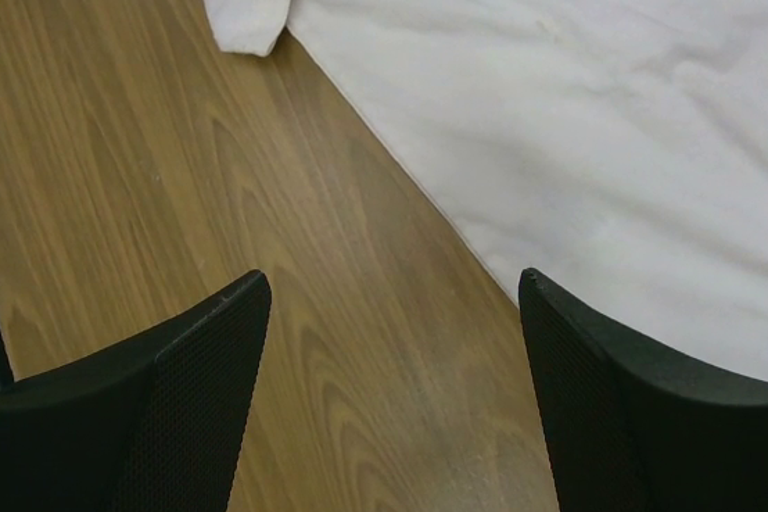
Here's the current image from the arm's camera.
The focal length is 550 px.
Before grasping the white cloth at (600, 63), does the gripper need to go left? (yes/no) No.
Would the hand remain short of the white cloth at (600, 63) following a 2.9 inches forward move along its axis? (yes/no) Yes.
